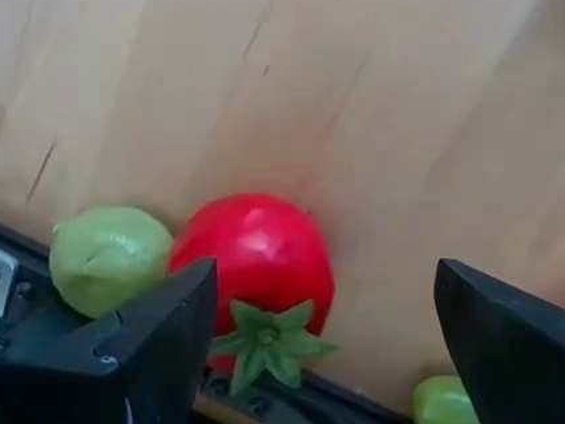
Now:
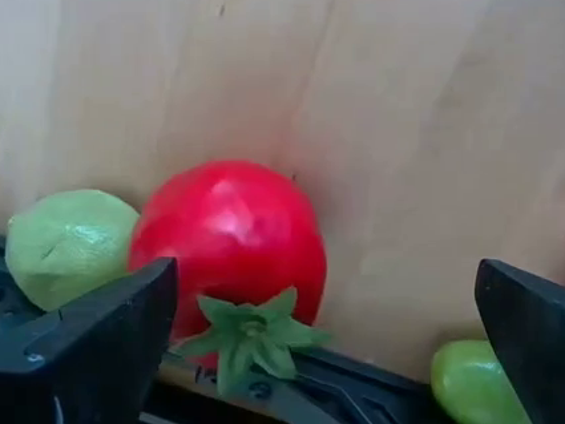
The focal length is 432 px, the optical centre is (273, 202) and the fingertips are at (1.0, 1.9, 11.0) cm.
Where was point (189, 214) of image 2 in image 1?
[227, 232]
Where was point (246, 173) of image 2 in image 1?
[275, 204]
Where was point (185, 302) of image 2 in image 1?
[220, 306]
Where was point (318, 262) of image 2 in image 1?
[328, 285]
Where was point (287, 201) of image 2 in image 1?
[308, 230]
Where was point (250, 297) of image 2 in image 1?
[273, 305]
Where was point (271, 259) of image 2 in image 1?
[293, 275]
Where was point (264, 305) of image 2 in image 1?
[284, 313]
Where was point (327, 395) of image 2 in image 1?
[319, 414]
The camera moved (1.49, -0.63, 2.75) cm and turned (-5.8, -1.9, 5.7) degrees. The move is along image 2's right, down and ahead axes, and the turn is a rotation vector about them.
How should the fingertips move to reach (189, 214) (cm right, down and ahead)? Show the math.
Match in image 1: (227, 232)
Lens distortion: small
With the camera's turn undone = (227, 232) rotated by (5.8, 1.9, -5.7) degrees = (243, 192)
Parallax in x = 243 − 189 = 54 px
Pixels from centre = 243 − 273 = -30 px
Depth = (focal length × move right − pixels from centre × move ahead) / parallax = (432 × 1.49 − (-30) × 2.75) / 54 = (643.68 − (-82.5)) / 54 = 726.18 / 54 = 13.4 cm
Right of the camera = (x − centre x) × depth / focal length = (189 − 273) × 13.4 / 432 = -2.6 cm
Down from the camera = (y − centre y) × depth / focal length = (214 − 202) × 13.4 / 432 = 0.4 cm
Offset = (right, down, depth) − fingertips = (-2.6, 0.4, 13.4) − (1.0, 1.9, 11.0) = (-3.6, -1.5, 2.4) cm
Is that point where the fingertips would close? no
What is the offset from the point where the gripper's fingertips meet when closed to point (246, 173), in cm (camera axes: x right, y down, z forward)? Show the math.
Match in image 1: (275, 204)
Lens distortion: small
With the camera's turn undone = (275, 204) rotated by (5.8, 1.9, -5.7) degrees = (287, 159)
Parallax in x = 287 − 246 = 41 px
Pixels from centre = 287 − 273 = 14 px
Depth = (focal length × move right − pixels from centre × move ahead) / parallax = (432 × 1.49 − 14 × 2.75) / 41 = (643.68 − 38.5) / 41 = 605.18 / 41 = 14.8 cm
Right of the camera = (x − centre x) × depth / focal length = (246 − 273) × 14.8 / 432 = -0.9 cm
Down from the camera = (y − centre y) × depth / focal length = (173 − 202) × 14.8 / 432 = -1.0 cm
Offset = (right, down, depth) − fingertips = (-0.9, -1.0, 14.8) − (1.0, 1.9, 11.0) = (-1.9, -2.9, 3.8) cm
Is that point where the fingertips would close? no
